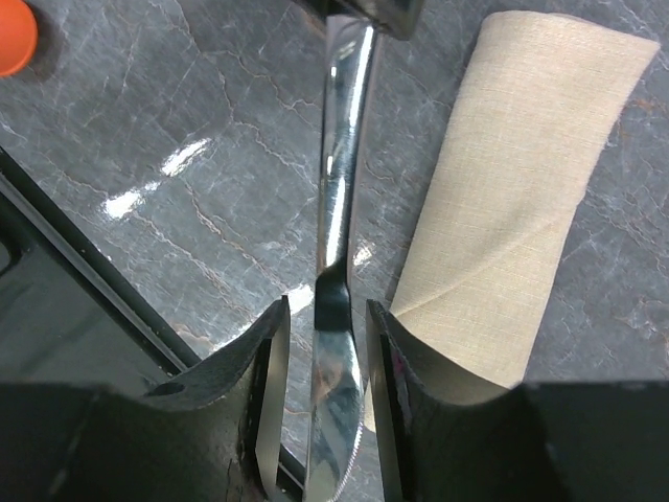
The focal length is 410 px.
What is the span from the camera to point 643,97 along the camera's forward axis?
0.776ft

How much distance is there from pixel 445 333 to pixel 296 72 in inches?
6.78

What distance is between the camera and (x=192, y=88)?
22.7 cm

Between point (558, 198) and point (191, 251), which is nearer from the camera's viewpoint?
point (558, 198)

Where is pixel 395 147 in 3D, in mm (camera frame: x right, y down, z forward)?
(37, -61, 239)

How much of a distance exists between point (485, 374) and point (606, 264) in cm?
10.7

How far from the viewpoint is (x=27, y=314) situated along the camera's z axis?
0.829ft

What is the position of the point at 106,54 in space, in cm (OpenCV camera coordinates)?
(-12.4, -10.8, 22.1)

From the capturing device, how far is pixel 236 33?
0.22 metres

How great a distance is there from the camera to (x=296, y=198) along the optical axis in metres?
0.24

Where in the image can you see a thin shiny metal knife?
(340, 209)

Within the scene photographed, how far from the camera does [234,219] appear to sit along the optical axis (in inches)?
9.67

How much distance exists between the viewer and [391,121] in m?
0.23

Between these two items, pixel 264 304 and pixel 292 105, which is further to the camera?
pixel 264 304

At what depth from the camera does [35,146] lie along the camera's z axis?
232mm

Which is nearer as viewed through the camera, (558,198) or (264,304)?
(558,198)

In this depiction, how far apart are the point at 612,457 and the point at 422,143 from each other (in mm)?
225

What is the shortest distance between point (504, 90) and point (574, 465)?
212 mm
